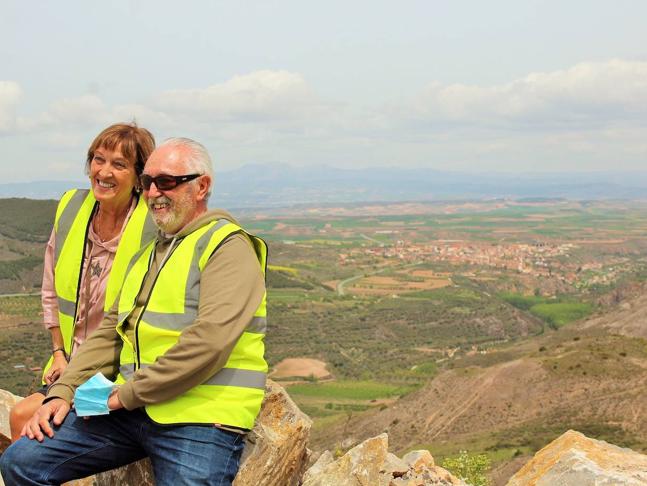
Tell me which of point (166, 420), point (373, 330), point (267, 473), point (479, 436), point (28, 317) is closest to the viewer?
point (166, 420)

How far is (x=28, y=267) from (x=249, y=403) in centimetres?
5362

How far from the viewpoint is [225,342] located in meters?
3.27

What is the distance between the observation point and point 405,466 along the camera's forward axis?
5876 millimetres

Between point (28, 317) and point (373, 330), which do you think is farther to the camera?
point (373, 330)

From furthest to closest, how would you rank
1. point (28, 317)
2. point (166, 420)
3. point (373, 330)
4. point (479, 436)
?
point (373, 330)
point (28, 317)
point (479, 436)
point (166, 420)

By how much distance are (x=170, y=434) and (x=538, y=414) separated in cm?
2708

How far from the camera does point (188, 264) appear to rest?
3502 millimetres

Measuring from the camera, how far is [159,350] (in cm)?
347

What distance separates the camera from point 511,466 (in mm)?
19587

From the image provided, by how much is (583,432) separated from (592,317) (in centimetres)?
3755

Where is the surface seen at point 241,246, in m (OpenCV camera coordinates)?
(-0.48, 0.02, 3.49)

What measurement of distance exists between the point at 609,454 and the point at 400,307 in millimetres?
74586

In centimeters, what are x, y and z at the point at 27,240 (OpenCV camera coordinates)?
(-2856, -23, 5790)

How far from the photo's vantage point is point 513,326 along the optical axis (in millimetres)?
69946

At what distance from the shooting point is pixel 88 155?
441 cm

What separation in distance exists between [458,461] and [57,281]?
943 cm

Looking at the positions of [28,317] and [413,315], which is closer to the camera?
[28,317]

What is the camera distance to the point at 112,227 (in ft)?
14.8

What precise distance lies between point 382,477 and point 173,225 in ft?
8.50

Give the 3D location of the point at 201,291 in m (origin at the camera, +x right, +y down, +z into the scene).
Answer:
(-0.70, 0.28, 3.43)

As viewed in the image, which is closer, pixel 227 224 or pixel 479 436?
pixel 227 224

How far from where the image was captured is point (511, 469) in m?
19.3
